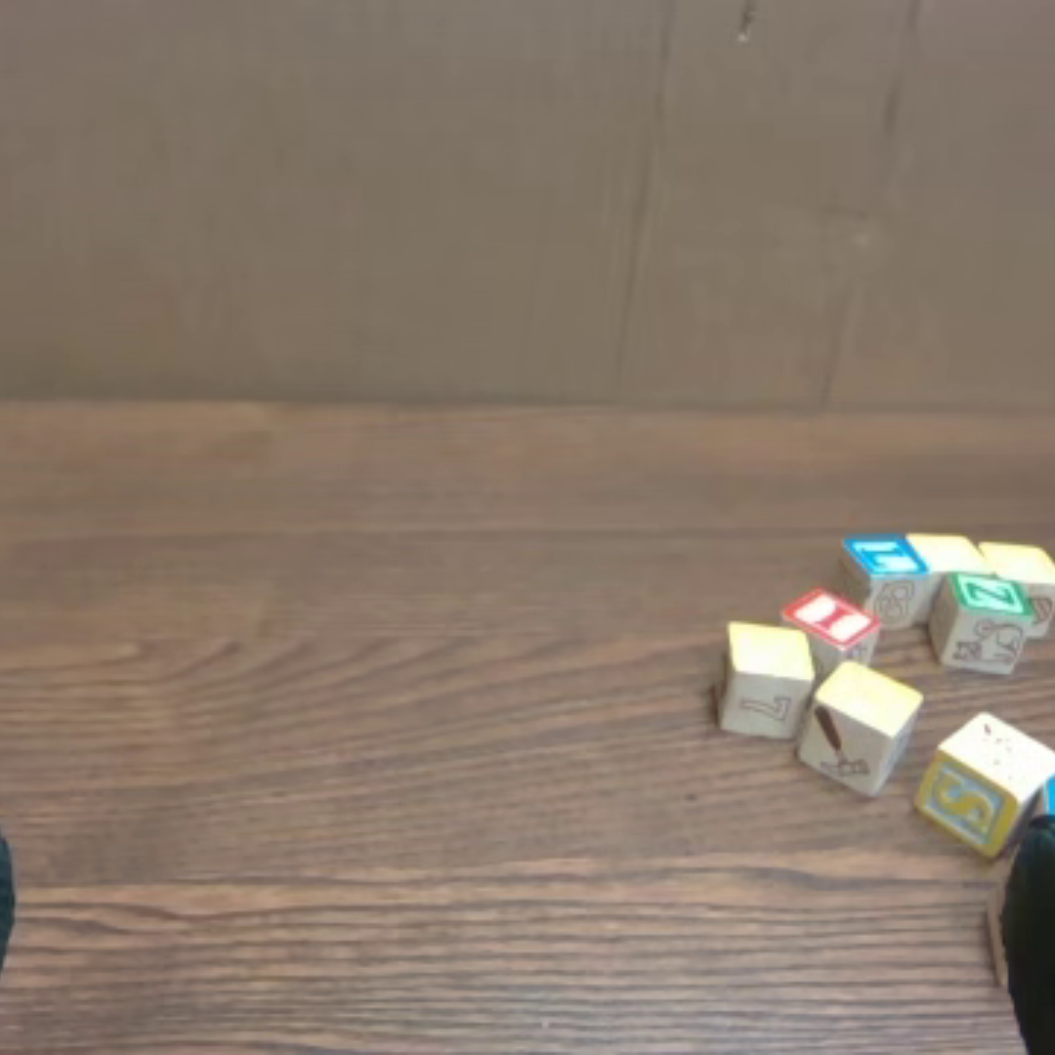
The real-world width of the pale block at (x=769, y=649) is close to 31 millimeters.
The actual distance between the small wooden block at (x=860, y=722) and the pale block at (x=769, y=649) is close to 44 millimeters.
